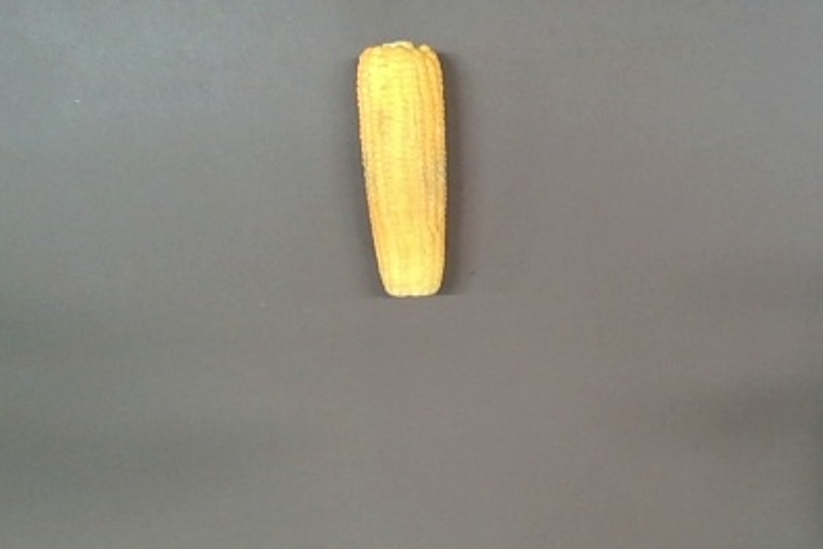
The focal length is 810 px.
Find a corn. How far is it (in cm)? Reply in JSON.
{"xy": [400, 84], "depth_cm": 47.1}
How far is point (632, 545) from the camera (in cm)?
58.6
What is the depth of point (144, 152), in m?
0.52
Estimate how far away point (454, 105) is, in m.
0.51
